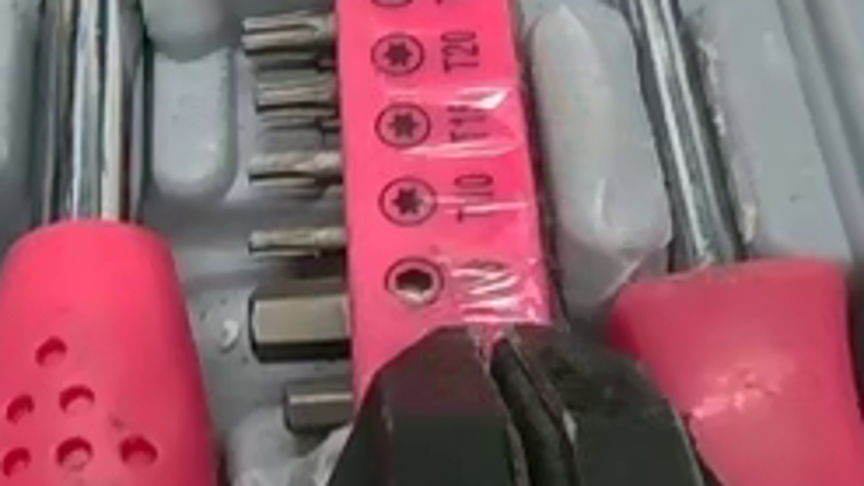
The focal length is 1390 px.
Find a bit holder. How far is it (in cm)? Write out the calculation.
Position in the image: (425, 148)
Edge pixels: (344, 182), (528, 162)
Apparent size = √((528 − 344)² + (182 − 162)²) = 185 px
Actual size ≈ 1.5 cm
Depth = focal length × actual size / apparent size = 1390 × 1.5 / 185 = 11.3 cm
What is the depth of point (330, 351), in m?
0.11
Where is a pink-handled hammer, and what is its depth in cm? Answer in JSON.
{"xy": [61, 449], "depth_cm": 10.2}
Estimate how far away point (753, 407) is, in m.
0.10
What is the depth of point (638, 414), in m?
0.08
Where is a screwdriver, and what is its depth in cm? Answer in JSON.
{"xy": [788, 414], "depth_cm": 9.5}
